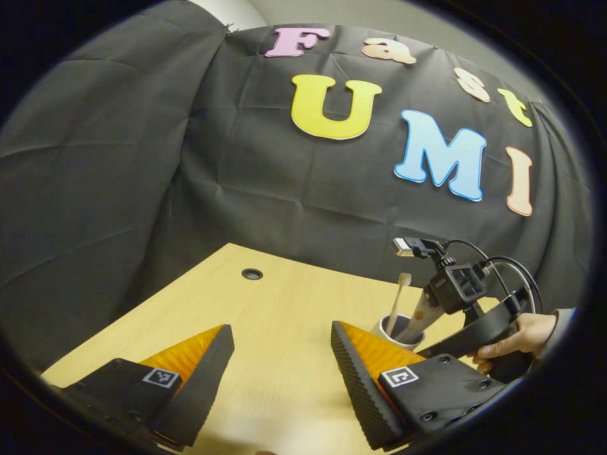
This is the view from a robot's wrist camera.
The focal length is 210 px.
If I'm looking through this camera, how far away is the tabletop near (283, 299) (cm)?
48.3
How far does the camera sit from the point at (341, 116) (cm)?
71.2
What's the length of the vector from the toothpaste near (419, 318) to the tabletop near (283, 299) (cm)?
31.8
